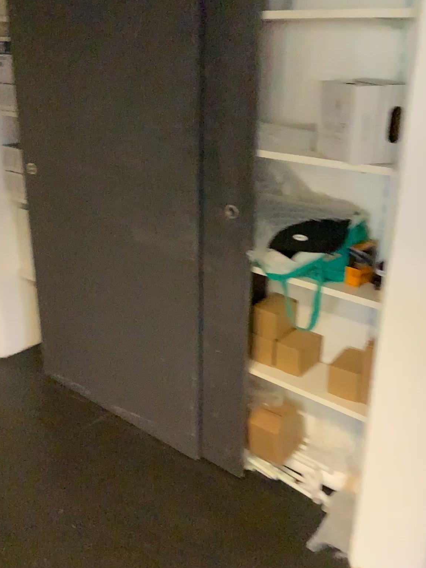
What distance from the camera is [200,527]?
2.08 meters

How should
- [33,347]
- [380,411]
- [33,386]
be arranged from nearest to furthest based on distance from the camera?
[380,411] → [33,386] → [33,347]

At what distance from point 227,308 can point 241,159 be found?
53cm

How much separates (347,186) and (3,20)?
5.68ft

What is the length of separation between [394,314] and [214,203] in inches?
28.3

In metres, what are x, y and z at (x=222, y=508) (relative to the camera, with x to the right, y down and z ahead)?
(0.03, 0.81, 2.16)

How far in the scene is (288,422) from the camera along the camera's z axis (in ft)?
7.35

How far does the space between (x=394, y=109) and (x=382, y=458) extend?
3.30 feet

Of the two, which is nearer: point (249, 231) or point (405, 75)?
point (405, 75)

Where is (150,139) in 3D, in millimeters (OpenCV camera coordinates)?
(-218, -502, 2039)

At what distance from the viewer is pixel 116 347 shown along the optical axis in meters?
2.52

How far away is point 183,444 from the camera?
2.42m

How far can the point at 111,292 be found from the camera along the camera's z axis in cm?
243

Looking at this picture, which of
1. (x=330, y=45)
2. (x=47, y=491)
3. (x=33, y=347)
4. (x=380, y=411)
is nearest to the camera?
(x=380, y=411)

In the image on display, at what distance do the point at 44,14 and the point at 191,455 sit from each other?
1.81m

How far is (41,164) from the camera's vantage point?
2505mm

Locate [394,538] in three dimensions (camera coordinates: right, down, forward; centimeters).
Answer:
(54, 75, 177)

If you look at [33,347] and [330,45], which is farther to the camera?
[33,347]

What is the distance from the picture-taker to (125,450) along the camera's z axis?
2.46 metres

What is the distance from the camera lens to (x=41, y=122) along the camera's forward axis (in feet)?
7.95

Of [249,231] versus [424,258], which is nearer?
[424,258]

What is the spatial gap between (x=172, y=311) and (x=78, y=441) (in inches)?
29.2

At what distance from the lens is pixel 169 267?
85.1 inches
